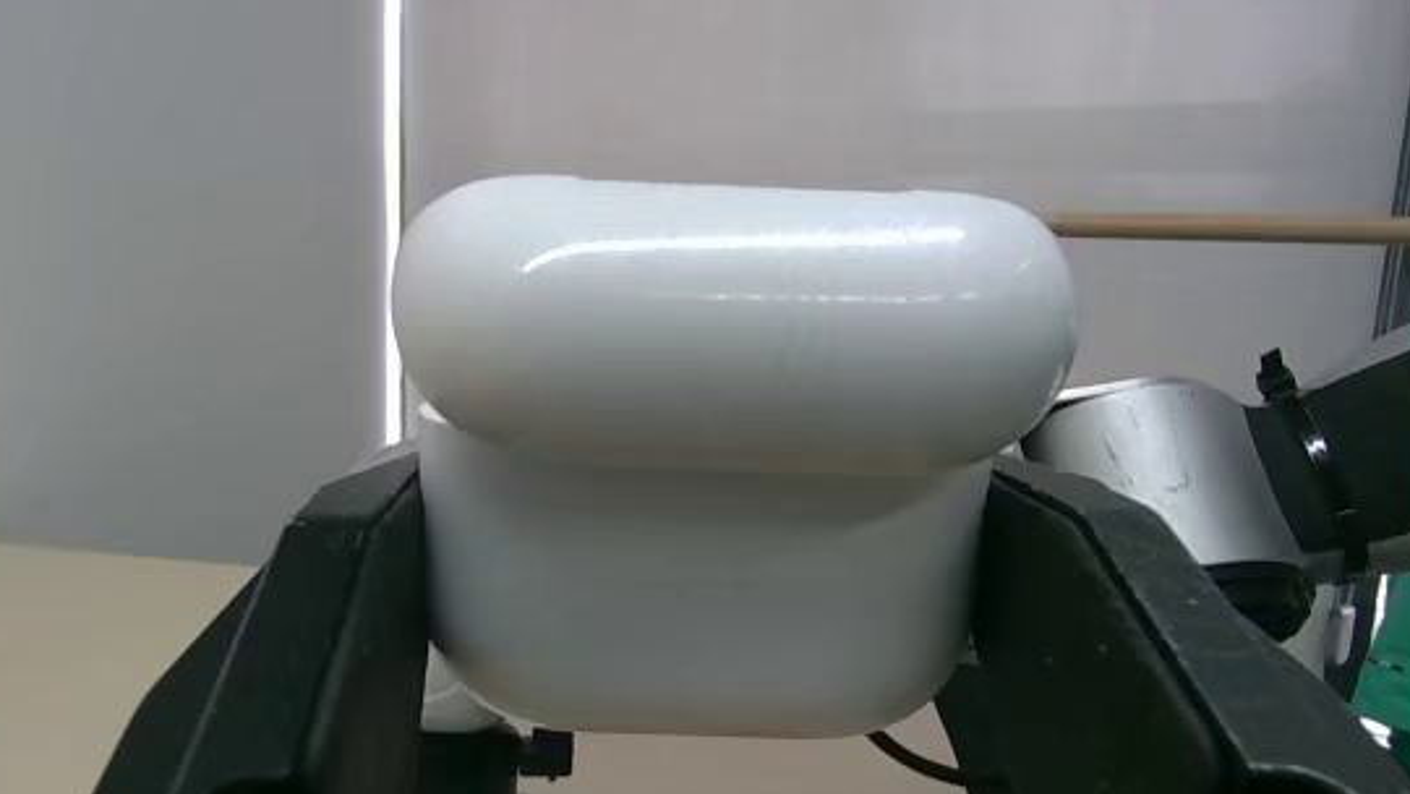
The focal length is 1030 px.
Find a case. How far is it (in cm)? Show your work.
Position in the image: (729, 494)
Endpoints: (419, 447), (987, 472)
Apparent size = sqrt((987 - 419)^2 + (472 - 447)^2) = 569 px
True size: about 4.8 cm
Distance = focal length * true size / apparent size = 1030 * 4.8 / 569 = 8.7 cm
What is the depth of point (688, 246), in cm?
7.3
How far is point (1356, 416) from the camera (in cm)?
26.6
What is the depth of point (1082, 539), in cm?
7.6
